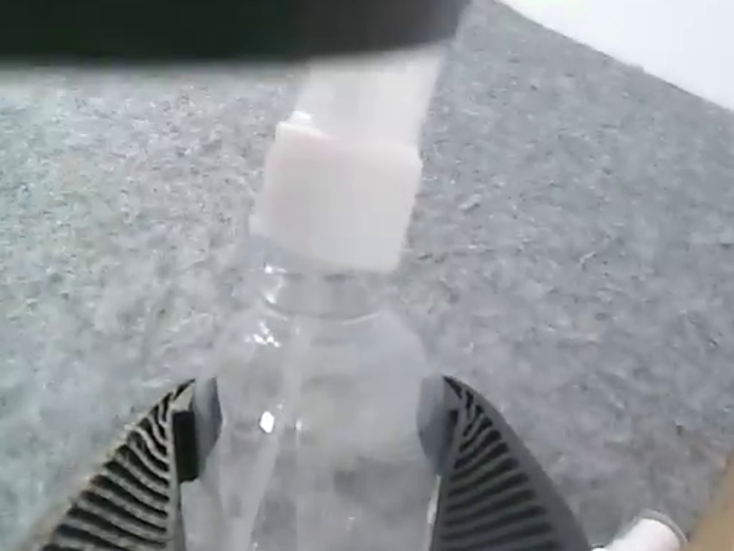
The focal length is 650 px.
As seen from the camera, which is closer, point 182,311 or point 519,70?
point 182,311

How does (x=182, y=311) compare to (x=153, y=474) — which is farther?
(x=182, y=311)

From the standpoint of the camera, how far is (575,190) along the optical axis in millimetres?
352

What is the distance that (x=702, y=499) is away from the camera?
248 mm

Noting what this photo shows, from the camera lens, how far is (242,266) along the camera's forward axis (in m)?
0.299

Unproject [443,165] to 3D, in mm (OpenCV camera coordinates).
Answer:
(41, -60, 356)

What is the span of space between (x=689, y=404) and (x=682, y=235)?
0.101m

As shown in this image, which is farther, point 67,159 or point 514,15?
point 514,15

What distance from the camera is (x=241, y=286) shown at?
0.959ft

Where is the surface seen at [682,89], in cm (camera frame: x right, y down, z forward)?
(20.1, -11.9, 42.5)

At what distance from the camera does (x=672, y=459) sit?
0.842ft

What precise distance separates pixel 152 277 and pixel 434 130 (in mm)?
179

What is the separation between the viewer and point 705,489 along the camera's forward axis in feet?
0.821

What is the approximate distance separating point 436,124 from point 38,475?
267 millimetres

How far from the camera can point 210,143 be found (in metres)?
0.352

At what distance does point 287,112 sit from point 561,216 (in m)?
0.162

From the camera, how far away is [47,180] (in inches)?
12.77

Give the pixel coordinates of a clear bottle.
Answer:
[312,452]
